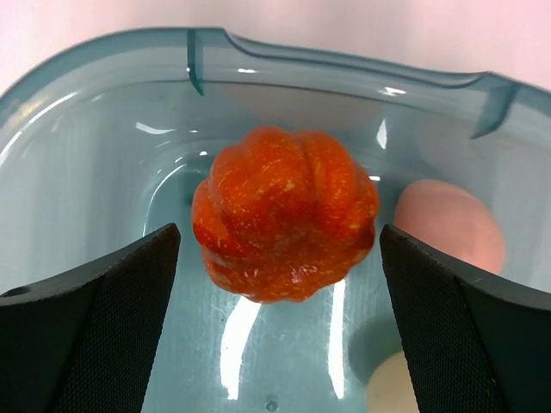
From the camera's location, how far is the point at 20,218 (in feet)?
0.607

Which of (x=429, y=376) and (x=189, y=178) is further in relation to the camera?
(x=189, y=178)

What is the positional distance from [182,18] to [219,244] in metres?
0.123

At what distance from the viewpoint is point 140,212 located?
18.5cm

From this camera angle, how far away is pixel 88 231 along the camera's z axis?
18.5 cm

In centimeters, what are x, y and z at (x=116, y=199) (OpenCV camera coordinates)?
(-8.9, -0.5, 18.4)

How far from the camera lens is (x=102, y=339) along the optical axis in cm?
9.0

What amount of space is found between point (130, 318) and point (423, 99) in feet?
0.540

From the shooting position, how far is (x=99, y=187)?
0.183 m

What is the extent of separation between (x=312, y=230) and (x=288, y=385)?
11.2 centimetres

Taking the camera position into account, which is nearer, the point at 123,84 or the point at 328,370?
the point at 123,84

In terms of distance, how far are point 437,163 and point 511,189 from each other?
0.045m

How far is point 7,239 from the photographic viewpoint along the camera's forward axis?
186 mm

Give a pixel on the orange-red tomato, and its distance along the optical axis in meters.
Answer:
[286,225], 0.132 meters

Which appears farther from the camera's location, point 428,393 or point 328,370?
point 328,370

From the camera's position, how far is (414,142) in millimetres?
181

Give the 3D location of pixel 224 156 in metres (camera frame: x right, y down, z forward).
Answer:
(-0.024, -0.023, 0.147)

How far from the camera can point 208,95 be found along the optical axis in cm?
16.9
